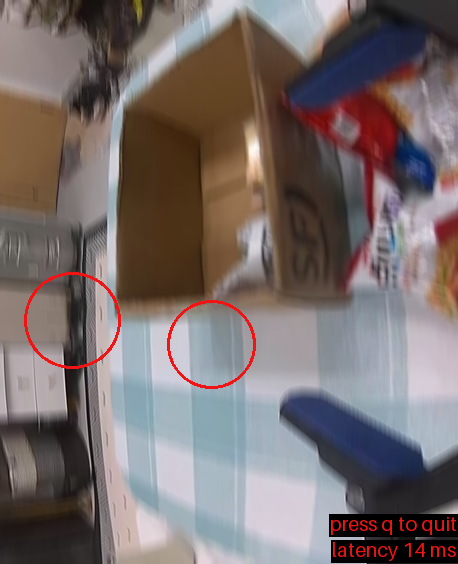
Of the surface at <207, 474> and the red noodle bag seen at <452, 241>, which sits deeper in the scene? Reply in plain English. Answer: It would be the surface at <207, 474>.
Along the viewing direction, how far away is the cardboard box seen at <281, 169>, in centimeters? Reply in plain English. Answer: It's roughly 17.8 centimeters from the lens.
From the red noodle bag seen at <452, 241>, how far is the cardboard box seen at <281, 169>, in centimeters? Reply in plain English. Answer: Looks like 10.5 centimeters.
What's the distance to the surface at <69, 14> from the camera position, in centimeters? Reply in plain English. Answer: Roughly 119.7 centimeters.
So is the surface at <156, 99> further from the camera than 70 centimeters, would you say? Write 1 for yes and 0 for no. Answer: 0
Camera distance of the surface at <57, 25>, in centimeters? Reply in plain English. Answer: Estimated at 122.2 centimeters.
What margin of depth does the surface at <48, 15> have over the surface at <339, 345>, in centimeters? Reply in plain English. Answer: Around 94.1 centimeters, I think.
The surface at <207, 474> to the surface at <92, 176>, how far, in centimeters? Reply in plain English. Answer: Just about 174.6 centimeters.
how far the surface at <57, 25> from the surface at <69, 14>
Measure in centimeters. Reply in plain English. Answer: ~9.0 centimeters
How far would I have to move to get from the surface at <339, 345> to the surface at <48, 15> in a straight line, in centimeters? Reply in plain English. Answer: About 198.9 centimeters apart.
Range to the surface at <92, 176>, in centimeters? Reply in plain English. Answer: 170.3 centimeters from the camera.
